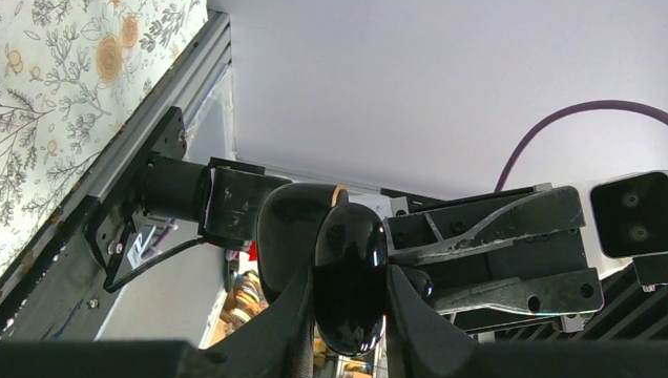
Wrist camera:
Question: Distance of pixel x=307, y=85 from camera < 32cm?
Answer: No

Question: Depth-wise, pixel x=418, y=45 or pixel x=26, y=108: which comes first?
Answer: Pixel x=26, y=108

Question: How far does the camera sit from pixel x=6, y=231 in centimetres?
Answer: 31.0cm

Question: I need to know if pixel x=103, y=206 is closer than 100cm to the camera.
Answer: Yes

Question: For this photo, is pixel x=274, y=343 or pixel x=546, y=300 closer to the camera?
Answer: Pixel x=274, y=343

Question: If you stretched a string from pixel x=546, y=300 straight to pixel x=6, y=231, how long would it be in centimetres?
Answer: 33.6cm

